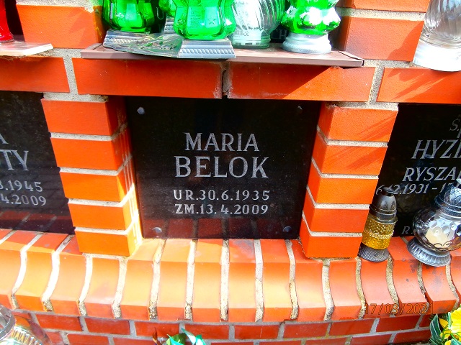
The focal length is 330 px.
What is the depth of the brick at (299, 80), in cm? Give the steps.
Opposite edges: (224, 80), (371, 84)
Real size ~ 28.3 cm
Size in the image = sqrt((371 - 224)**2 + (84 - 80)**2) = 147 px
Distance from the camera = focal length * real size / size in the image = 330 * 28.3 / 147 = 63.5 cm
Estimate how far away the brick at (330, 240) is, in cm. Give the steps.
Opposite edges: (299, 235), (358, 251)
Real size ~ 15.4 cm
Size in the image = sqrt((358 - 299)**2 + (251 - 235)**2) = 61 px
Distance from the camera = focal length * real size / size in the image = 330 * 15.4 / 61 = 83.3 cm
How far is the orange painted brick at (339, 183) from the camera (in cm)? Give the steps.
Opposite edges: (307, 180), (373, 195)
Real size ~ 15.4 cm
Size in the image = sqrt((373 - 307)**2 + (195 - 180)**2) = 68 px
Distance from the camera = focal length * real size / size in the image = 330 * 15.4 / 68 = 74.7 cm
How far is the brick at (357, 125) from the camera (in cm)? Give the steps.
Opposite edges: (318, 121), (393, 127)
Real size ~ 15.9 cm
Size in the image = sqrt((393 - 318)**2 + (127 - 121)**2) = 75 px
Distance from the camera = focal length * real size / size in the image = 330 * 15.9 / 75 = 70.0 cm
